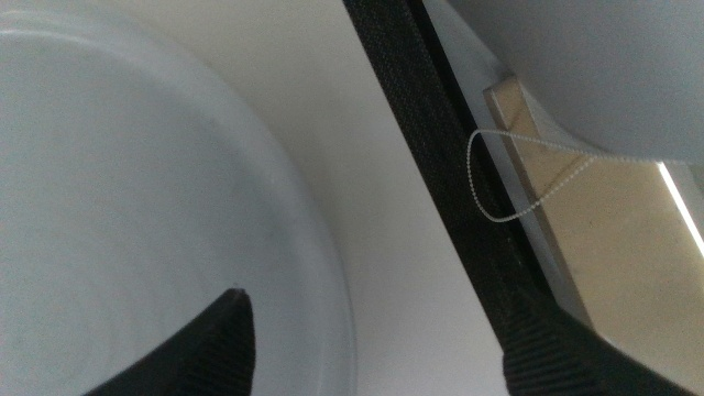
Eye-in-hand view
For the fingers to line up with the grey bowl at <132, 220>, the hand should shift 7.8 cm to the left.
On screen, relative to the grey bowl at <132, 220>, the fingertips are lower.
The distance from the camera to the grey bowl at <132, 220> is 16.3 cm.
